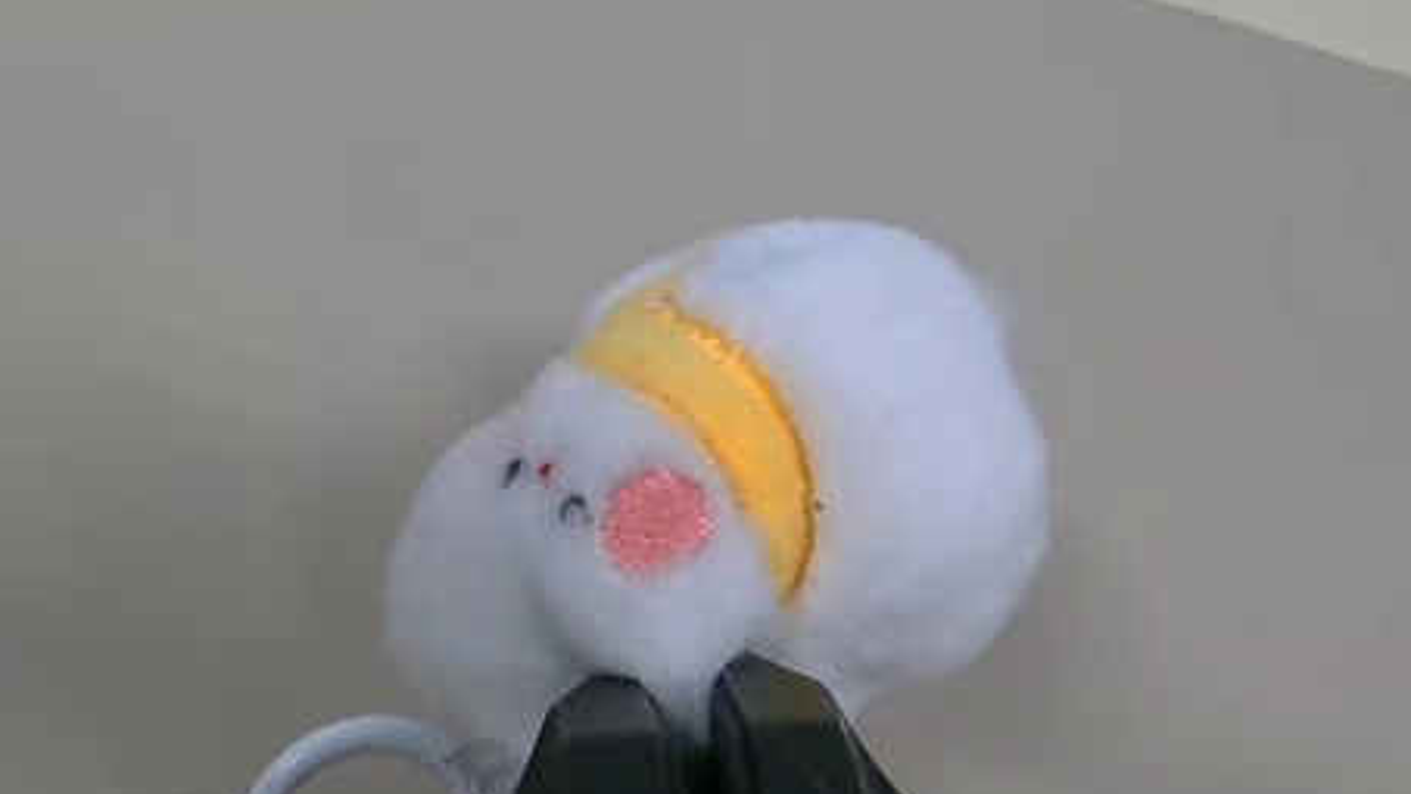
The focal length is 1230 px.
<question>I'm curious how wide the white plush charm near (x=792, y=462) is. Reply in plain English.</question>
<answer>About 2.2 inches, judging by the image.</answer>
